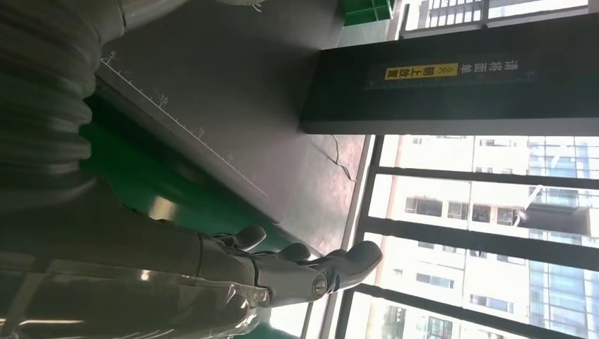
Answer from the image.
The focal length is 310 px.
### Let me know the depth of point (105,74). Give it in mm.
The range from the camera to point (105,74) is 204 millimetres.

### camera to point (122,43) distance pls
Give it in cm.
Point (122,43) sits 21.5 centimetres from the camera.

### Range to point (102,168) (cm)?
The camera sees point (102,168) at a depth of 28.5 centimetres.

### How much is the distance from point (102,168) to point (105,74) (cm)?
The distance of point (102,168) from point (105,74) is about 11.6 centimetres.

